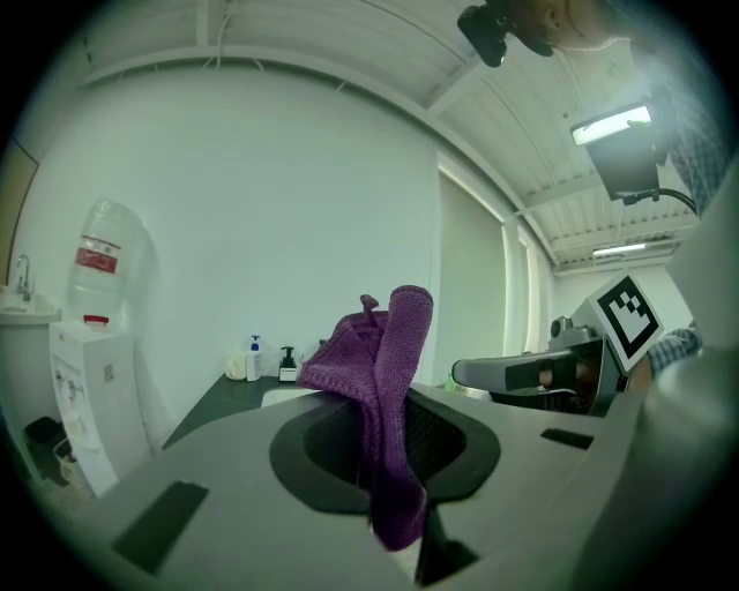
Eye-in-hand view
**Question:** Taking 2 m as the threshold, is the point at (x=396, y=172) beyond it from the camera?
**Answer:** No

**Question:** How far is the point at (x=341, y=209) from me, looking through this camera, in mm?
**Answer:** 861 mm

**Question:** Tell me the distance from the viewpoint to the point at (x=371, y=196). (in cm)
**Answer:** 95.3 cm

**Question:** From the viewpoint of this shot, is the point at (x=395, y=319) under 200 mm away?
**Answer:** Yes

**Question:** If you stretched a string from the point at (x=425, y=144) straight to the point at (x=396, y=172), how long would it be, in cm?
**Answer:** 62.1 cm

